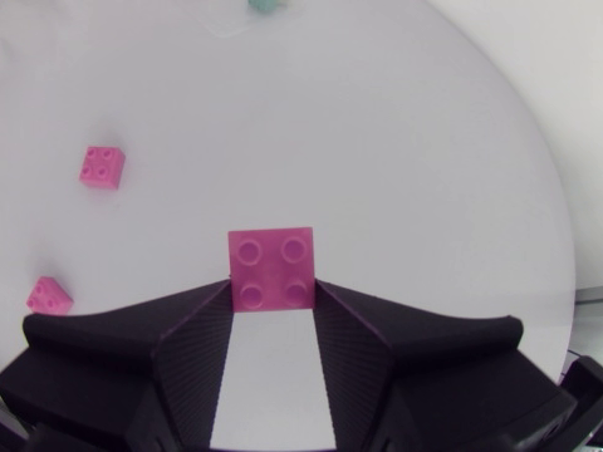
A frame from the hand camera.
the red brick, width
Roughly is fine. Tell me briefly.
1in, roughly.
